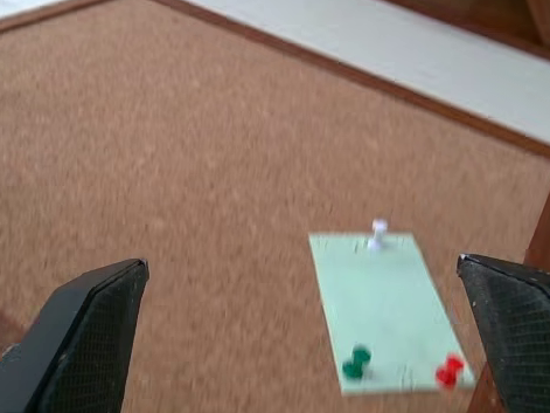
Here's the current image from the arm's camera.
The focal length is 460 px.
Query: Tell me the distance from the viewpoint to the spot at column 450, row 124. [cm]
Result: 29
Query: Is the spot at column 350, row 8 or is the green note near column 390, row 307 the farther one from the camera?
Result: spot at column 350, row 8
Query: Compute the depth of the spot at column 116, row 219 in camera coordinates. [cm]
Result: 20
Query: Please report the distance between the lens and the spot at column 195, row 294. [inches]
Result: 7
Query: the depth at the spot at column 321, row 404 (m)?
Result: 0.15
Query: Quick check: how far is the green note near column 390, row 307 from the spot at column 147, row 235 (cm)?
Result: 10
